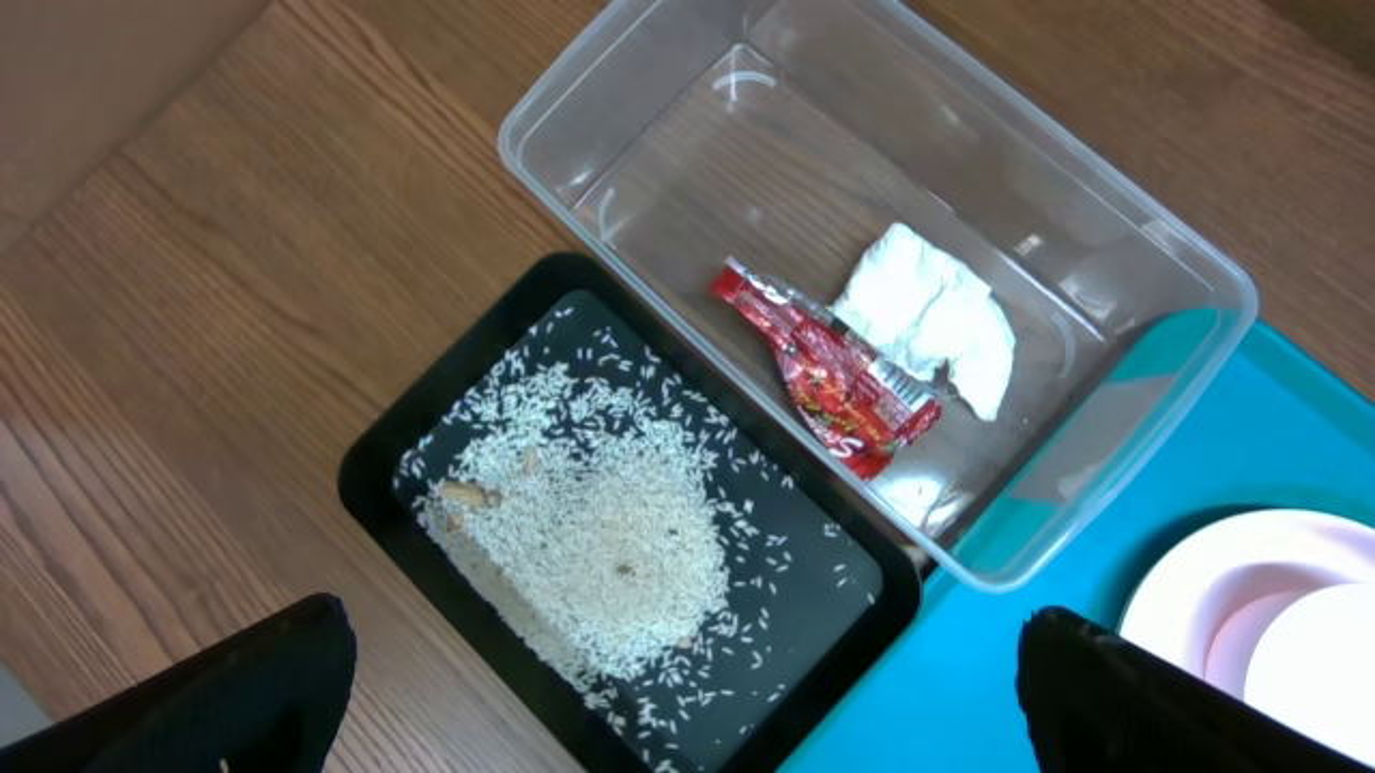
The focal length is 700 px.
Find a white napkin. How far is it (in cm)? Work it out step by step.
Position in the image: (918, 303)
Endpoints: (857, 265), (1011, 367)
Span in the image = √((1011 − 857)² + (367 − 265)²) = 185 px
Real span ≈ 9.9 cm
Depth = focal length × real span ÷ span in the image = 700 × 9.9 ÷ 185 = 37.5 cm
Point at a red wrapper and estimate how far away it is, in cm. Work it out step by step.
Position in the image: (871, 409)
Endpoints: (720, 277), (905, 444)
Span in the image = √((905 − 720)² + (444 − 277)²) = 249 px
Real span ≈ 13.1 cm
Depth = focal length × real span ÷ span in the image = 700 × 13.1 ÷ 249 = 36.8 cm
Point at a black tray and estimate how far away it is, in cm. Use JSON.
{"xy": [566, 275], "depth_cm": 41.6}
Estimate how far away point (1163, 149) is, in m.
0.418
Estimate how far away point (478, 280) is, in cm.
43.0
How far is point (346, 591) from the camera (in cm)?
40.5
